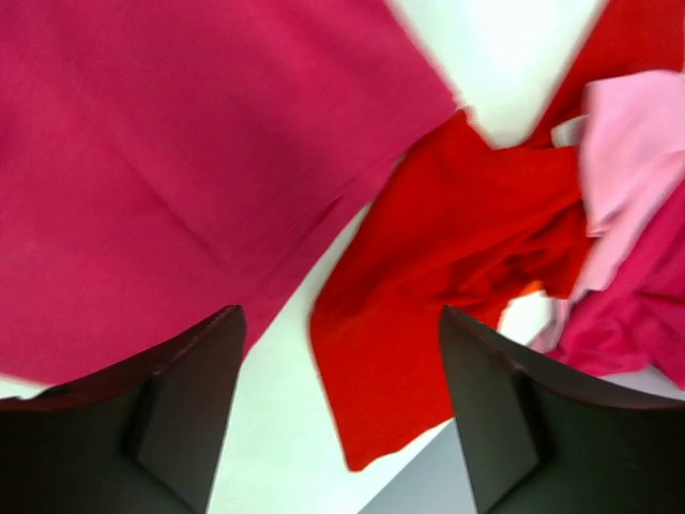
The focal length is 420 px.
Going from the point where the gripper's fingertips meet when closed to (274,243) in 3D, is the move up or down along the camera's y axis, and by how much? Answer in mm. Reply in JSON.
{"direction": "up", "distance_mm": 28}

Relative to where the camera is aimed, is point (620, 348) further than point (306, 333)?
Yes

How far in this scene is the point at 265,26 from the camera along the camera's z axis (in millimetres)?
193

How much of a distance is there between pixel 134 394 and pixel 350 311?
202mm

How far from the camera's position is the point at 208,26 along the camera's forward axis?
183 millimetres

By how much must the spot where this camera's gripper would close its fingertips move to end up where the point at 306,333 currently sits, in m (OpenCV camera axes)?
(-0.023, 0.034, 0.148)

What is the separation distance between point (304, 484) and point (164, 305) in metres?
0.245

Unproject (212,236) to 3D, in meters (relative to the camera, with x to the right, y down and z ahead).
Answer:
(-0.069, -0.010, 0.229)

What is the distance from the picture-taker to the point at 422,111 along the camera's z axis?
0.246m

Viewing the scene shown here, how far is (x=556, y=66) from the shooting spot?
279mm

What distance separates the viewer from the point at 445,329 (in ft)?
0.456

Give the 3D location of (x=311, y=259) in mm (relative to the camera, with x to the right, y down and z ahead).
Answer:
(-17, 3, 265)

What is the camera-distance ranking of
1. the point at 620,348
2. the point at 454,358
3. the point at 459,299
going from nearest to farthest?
1. the point at 454,358
2. the point at 459,299
3. the point at 620,348

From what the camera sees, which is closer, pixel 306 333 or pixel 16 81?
pixel 16 81

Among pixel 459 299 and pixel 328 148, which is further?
pixel 459 299

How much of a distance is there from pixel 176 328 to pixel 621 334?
40.5 centimetres

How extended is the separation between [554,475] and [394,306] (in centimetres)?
24.0

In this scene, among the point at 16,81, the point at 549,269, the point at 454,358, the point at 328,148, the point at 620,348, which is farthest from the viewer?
the point at 620,348

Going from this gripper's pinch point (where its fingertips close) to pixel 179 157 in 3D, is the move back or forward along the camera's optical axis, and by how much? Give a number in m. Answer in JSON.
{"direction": "forward", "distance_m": 0.054}

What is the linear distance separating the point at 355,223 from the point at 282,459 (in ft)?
0.717

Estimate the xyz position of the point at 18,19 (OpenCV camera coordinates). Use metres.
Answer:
(-0.119, -0.088, 0.155)

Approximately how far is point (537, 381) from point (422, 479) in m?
0.484

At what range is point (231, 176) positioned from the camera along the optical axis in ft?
0.718

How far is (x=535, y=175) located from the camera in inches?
10.44

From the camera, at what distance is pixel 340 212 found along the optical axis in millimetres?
257

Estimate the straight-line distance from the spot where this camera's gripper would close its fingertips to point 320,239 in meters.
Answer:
0.116

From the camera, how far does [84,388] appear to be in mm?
76
